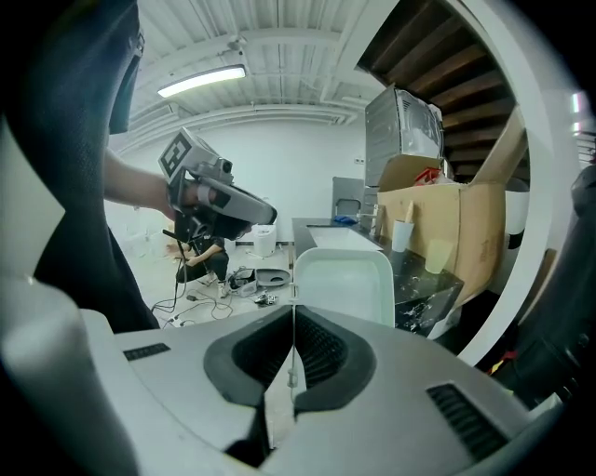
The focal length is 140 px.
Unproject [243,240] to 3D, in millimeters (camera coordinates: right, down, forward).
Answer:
(-1131, 99, 2821)

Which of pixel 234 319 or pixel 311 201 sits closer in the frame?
pixel 234 319

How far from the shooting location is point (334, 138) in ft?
7.989

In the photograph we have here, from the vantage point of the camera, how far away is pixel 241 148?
92.90 inches

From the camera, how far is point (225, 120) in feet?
6.793

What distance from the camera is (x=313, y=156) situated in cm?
250.1

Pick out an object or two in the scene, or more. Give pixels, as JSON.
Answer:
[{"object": "white rectangular soap dish", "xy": [344, 282]}]

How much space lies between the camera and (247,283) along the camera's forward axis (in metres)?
1.598

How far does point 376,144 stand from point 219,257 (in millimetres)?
1862

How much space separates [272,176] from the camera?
2543 mm

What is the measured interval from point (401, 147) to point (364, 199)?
639mm

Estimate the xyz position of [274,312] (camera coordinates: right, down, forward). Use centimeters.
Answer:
(-1.8, 5.7, 9.6)

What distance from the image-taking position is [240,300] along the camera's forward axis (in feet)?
4.474

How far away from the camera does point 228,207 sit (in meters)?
0.167

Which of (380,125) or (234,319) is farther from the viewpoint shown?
(380,125)

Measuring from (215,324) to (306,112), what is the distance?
9.668 feet

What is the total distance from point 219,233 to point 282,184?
101.19 inches
